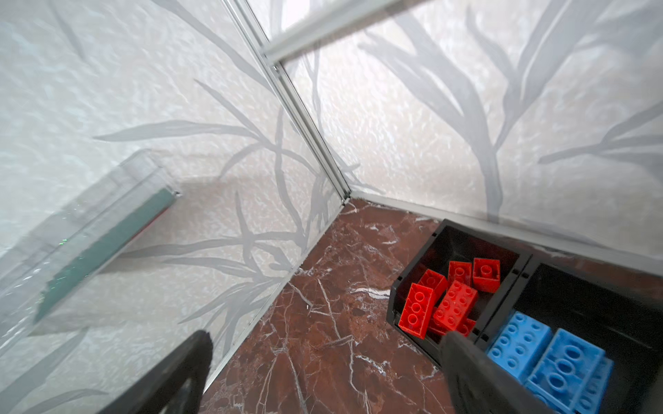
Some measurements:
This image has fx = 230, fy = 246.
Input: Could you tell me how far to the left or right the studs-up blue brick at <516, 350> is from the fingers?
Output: Right by 213mm.
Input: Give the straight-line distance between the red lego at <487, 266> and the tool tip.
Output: Approximately 355mm.
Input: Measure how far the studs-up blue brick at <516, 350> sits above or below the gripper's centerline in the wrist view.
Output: Down by 159mm.
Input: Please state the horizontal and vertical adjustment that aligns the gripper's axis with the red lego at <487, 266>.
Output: Right by 243mm and down by 142mm.
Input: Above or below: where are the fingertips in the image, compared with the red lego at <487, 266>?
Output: Below.
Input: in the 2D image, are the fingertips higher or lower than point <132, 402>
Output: Higher.
